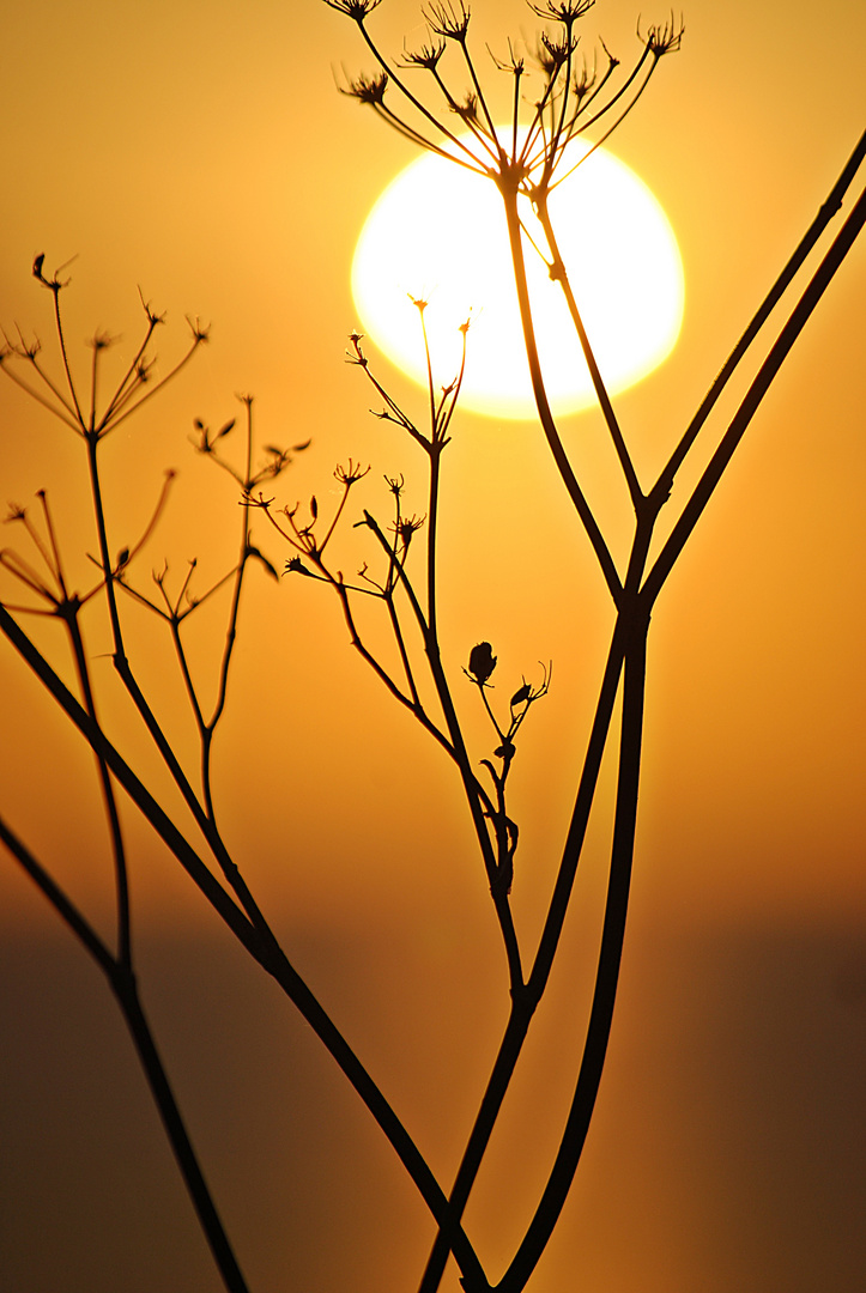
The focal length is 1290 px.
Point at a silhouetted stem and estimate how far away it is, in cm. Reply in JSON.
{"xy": [543, 394], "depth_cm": 28.8}
